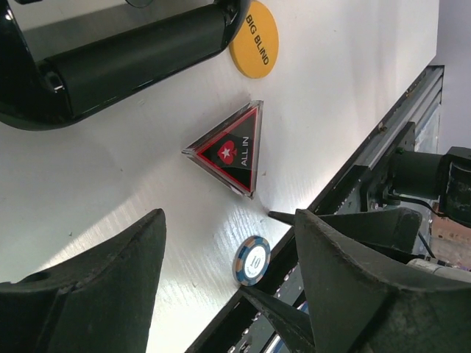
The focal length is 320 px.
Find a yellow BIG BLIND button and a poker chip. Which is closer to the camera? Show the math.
Yellow BIG BLIND button: pixel (254, 45), depth ≈ 20.7 cm
Poker chip: pixel (252, 259), depth ≈ 24.9 cm
Compare the depths: 20.7 < 24.9
Closer: yellow BIG BLIND button
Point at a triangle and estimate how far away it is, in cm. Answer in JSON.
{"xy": [224, 152], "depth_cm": 19.8}
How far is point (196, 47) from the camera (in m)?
0.155
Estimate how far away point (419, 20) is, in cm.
46.7
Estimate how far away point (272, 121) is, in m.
0.241
